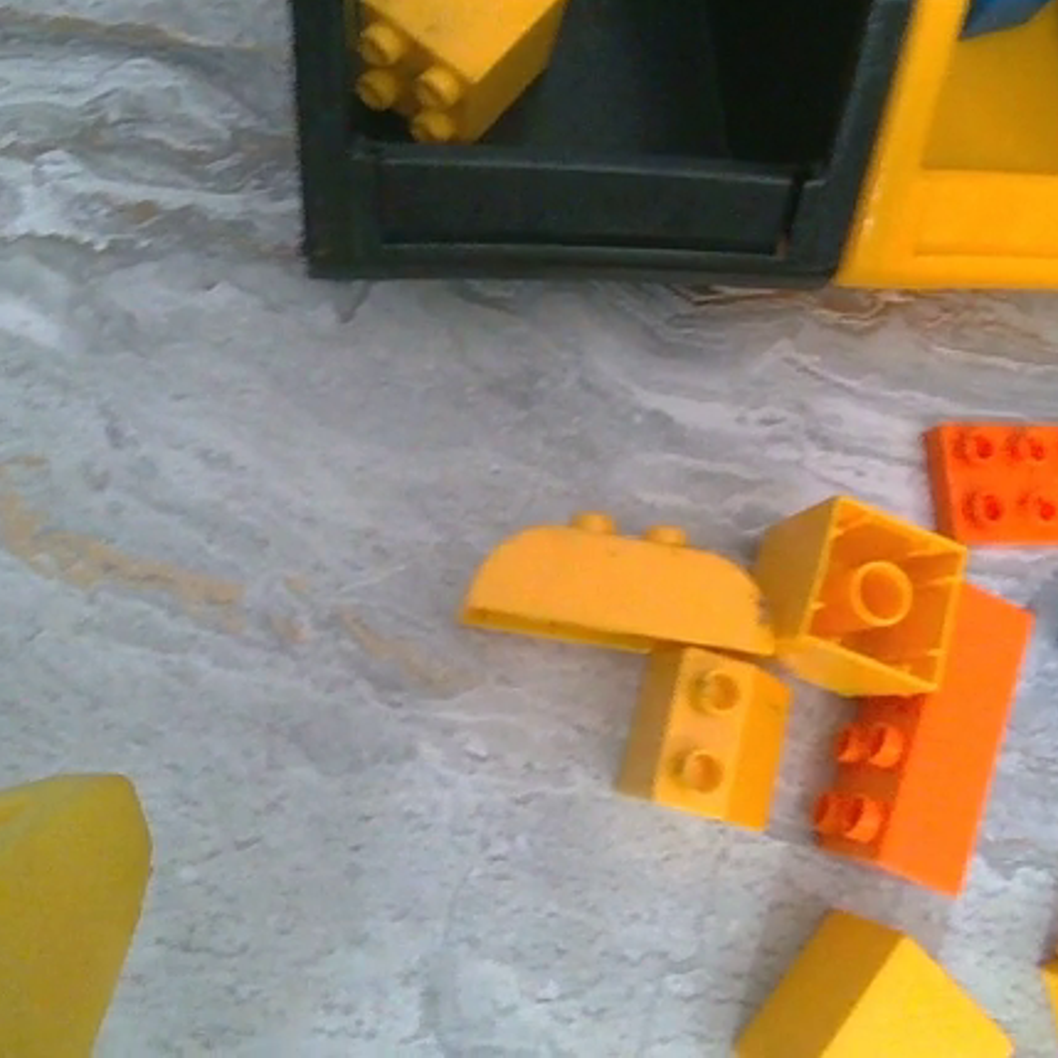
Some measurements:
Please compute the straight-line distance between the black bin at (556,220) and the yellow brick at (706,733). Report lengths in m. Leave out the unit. 0.111
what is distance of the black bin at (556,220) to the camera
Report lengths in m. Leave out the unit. 0.207
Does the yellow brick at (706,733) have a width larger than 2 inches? no
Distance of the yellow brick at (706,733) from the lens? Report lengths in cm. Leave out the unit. 19.4
